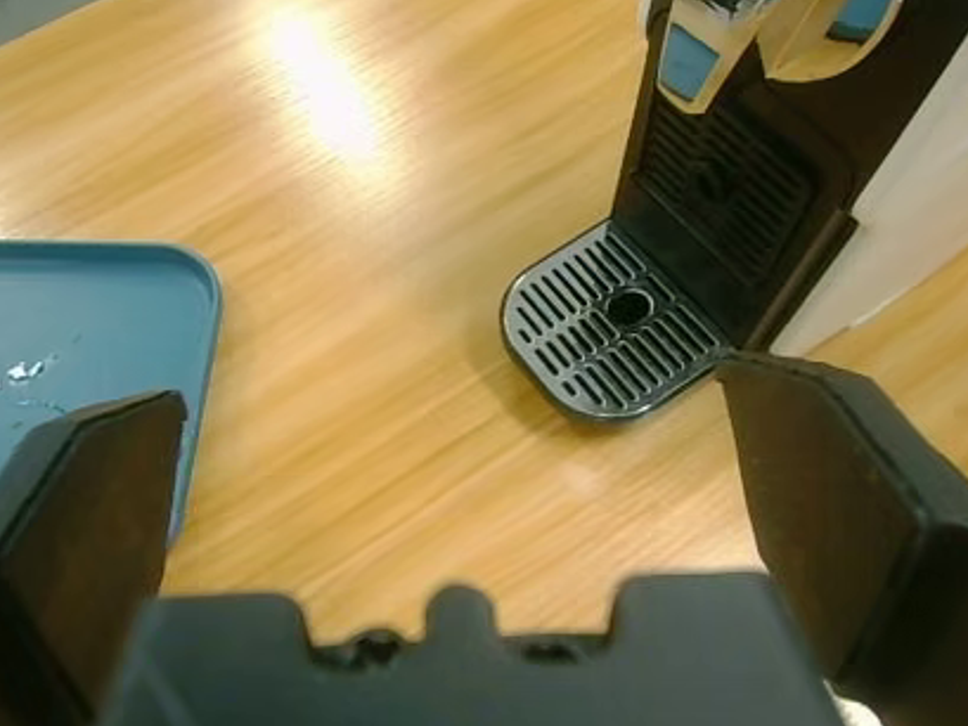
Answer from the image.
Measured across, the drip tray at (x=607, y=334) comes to 8 centimeters.
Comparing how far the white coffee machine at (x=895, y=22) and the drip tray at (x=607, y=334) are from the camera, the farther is the drip tray.
